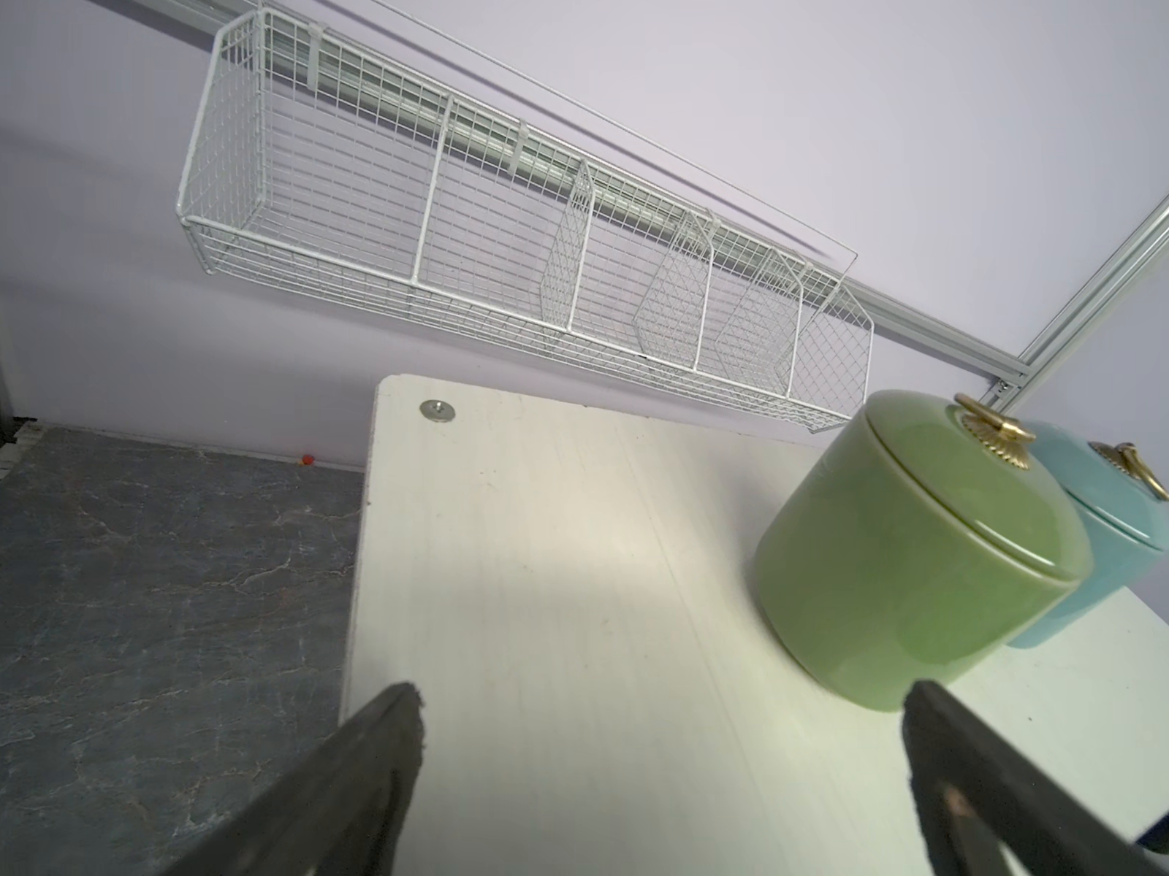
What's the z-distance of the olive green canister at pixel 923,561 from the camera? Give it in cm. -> The olive green canister at pixel 923,561 is at a depth of 13.8 cm.
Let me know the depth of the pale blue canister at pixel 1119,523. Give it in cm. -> The distance from the camera to the pale blue canister at pixel 1119,523 is 19.1 cm.
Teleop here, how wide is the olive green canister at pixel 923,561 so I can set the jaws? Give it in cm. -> The olive green canister at pixel 923,561 is approximately 9.5 cm in width.
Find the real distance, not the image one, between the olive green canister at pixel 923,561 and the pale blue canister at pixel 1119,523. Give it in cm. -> The distance separating the olive green canister at pixel 923,561 and the pale blue canister at pixel 1119,523 is roughly 11.8 cm.
